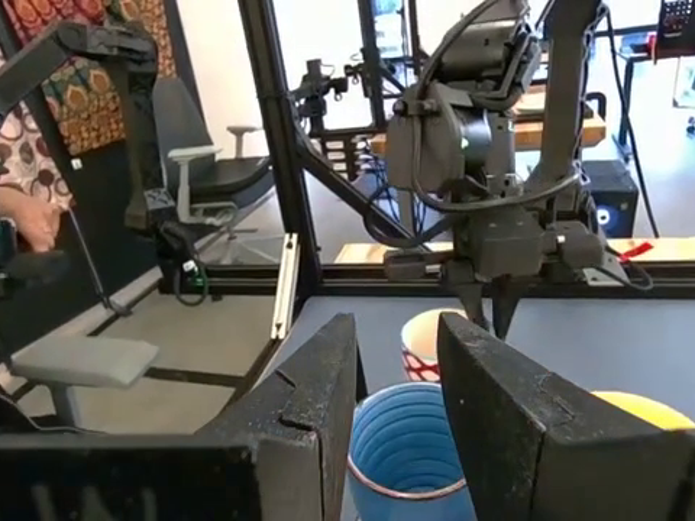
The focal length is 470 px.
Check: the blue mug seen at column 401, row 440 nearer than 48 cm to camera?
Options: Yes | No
Yes

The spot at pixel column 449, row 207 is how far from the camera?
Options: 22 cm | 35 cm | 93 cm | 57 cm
35 cm

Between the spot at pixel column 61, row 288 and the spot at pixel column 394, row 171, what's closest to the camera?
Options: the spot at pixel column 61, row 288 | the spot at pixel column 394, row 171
the spot at pixel column 394, row 171

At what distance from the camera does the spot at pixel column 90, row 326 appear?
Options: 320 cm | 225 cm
225 cm

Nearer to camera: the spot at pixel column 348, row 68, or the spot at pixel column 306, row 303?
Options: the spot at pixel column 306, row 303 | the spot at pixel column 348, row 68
the spot at pixel column 306, row 303

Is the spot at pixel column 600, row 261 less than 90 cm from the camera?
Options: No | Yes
Yes

